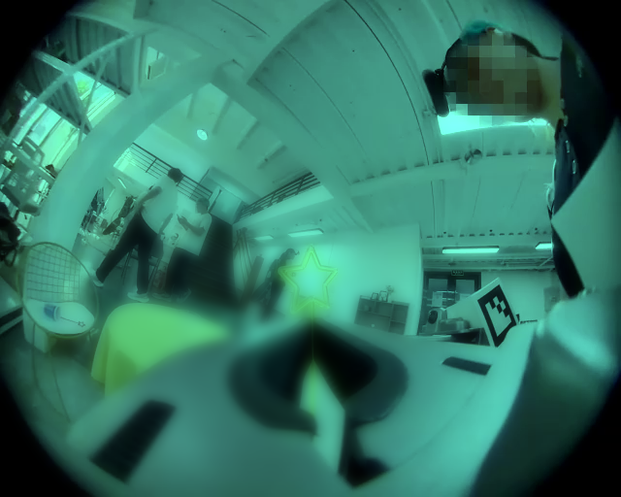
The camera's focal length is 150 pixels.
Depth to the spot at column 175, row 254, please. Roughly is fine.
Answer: 6 feet
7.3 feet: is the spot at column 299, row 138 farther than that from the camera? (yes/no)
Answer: no
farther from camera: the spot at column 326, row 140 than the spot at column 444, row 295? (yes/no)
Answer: no
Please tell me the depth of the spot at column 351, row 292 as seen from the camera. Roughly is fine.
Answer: 9 feet
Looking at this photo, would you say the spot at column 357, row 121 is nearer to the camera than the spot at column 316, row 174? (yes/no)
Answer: yes
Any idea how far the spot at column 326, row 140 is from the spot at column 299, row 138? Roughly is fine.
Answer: 1 foot
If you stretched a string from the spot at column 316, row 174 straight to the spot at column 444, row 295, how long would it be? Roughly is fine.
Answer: 16 feet
